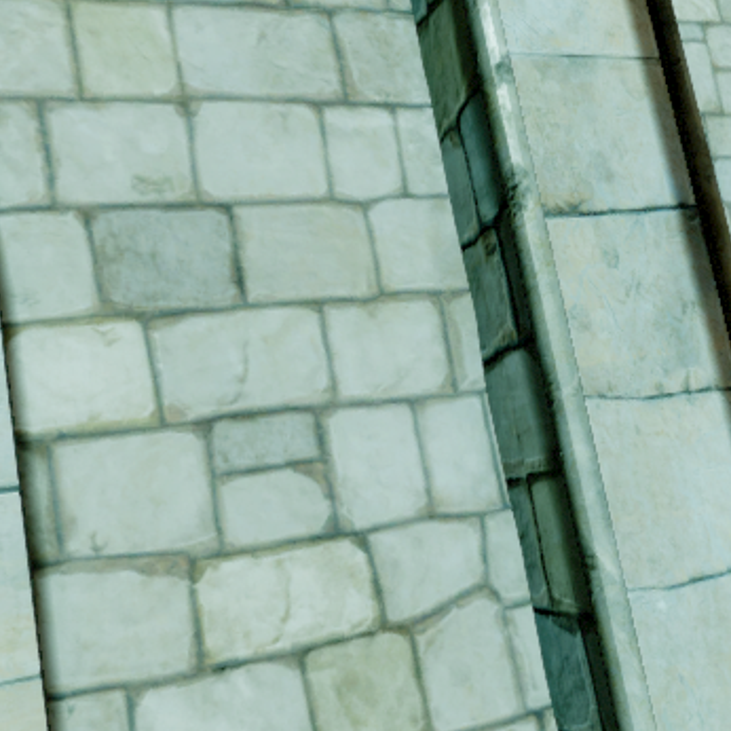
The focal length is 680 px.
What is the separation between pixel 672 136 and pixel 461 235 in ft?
2.25

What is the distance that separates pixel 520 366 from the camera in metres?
2.12

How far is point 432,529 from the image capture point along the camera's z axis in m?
2.07

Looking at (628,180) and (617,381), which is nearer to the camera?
(617,381)

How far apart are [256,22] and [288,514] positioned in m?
1.59

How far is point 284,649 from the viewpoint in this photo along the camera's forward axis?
1788 mm

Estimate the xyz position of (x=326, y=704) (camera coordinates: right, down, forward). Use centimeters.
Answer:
(-11, 95, 179)

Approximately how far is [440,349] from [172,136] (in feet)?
3.47

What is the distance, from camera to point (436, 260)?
2.33m

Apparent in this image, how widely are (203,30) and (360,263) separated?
881mm

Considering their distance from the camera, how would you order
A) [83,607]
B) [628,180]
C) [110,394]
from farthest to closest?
[628,180] > [110,394] > [83,607]

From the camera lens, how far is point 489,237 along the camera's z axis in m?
2.23

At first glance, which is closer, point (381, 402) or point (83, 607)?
point (83, 607)

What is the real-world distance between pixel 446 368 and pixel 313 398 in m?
0.46

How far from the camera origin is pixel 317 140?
2284 mm

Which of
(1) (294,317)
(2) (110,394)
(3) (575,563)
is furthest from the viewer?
(1) (294,317)

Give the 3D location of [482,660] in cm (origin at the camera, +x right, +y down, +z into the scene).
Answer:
(35, 89, 201)

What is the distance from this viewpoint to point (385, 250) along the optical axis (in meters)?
2.27

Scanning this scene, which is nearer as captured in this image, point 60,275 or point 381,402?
point 60,275

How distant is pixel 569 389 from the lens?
1.93 m

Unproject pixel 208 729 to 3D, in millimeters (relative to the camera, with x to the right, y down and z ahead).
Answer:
(-417, 973, 1649)

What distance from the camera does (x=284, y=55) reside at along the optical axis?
2.32m

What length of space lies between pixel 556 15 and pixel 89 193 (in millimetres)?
1513
